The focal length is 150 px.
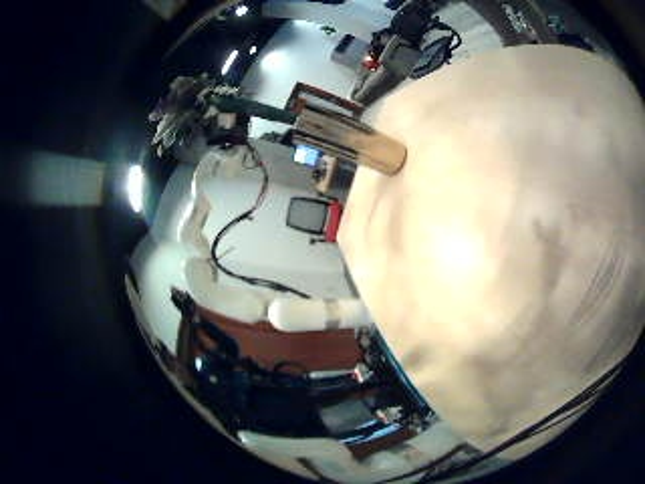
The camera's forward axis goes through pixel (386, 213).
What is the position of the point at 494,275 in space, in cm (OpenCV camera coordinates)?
(15.1, 8.8, 17.7)

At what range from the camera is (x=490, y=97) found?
0.21 meters

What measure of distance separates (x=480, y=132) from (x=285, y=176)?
2775 mm

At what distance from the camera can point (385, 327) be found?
1.096ft

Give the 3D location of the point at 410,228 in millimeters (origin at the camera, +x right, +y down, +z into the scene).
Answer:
(51, 36, 340)

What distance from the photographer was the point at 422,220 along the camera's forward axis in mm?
314

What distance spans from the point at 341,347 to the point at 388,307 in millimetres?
1727

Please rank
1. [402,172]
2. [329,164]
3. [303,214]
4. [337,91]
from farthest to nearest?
[337,91]
[303,214]
[329,164]
[402,172]

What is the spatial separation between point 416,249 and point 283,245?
2342 millimetres

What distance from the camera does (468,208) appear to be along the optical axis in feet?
0.77

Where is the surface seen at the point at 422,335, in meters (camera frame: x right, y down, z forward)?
(0.068, 0.243, 0.244)

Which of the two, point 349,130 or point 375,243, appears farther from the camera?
point 375,243

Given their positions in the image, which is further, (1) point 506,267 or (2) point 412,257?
(2) point 412,257

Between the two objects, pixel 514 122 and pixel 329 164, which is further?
pixel 329 164

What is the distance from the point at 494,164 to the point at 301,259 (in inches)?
97.46

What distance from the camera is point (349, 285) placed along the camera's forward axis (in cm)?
226.4

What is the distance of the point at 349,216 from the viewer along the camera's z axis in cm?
67.5

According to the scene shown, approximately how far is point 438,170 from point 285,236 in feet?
8.03

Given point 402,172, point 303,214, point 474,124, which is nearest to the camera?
point 474,124

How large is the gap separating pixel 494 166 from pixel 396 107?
0.48m

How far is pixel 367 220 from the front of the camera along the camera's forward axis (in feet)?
1.70

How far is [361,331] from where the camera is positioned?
0.46 m

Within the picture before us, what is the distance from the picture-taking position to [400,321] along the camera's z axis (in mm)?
302
